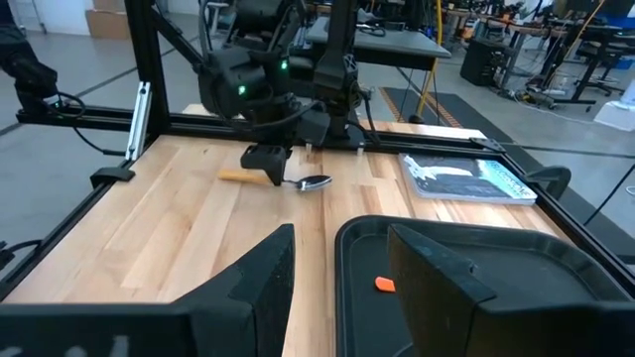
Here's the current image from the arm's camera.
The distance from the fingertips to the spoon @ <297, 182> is 43.3 cm.
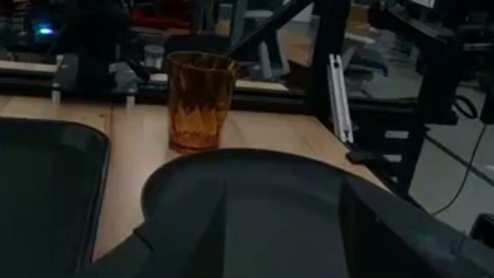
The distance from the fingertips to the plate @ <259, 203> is 39.6 cm.
